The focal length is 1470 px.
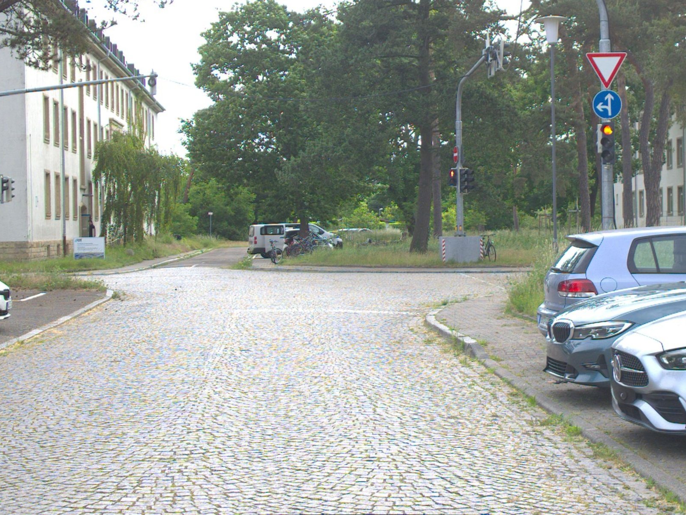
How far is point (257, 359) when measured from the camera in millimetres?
17164

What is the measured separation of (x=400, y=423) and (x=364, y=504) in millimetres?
3449

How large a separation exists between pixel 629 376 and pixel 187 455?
125 inches

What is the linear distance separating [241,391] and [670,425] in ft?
16.3

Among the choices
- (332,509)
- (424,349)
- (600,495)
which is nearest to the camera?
(332,509)

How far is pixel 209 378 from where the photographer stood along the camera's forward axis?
14.9 metres

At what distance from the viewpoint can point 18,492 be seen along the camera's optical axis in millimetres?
8487

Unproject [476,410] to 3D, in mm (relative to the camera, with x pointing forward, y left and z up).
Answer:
(12625, -1150, -1306)

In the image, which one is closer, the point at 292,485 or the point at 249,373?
the point at 292,485

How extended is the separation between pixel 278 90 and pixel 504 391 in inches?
2239

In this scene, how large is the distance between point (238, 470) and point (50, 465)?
4.39ft

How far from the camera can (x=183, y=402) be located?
12.9m

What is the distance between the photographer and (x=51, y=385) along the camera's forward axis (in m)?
14.6

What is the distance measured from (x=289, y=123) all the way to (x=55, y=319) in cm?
4561

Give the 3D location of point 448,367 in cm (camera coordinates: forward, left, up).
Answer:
(1655, -119, -123)

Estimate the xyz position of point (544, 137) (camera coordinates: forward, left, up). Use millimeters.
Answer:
(53982, -7416, 4402)

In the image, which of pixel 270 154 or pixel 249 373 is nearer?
pixel 249 373

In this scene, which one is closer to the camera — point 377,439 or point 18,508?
point 18,508

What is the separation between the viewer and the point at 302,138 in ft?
228

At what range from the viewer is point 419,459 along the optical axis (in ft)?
31.7

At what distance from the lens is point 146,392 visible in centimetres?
1381

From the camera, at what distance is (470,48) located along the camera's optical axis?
5332cm

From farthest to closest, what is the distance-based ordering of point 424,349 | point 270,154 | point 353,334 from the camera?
point 270,154
point 353,334
point 424,349
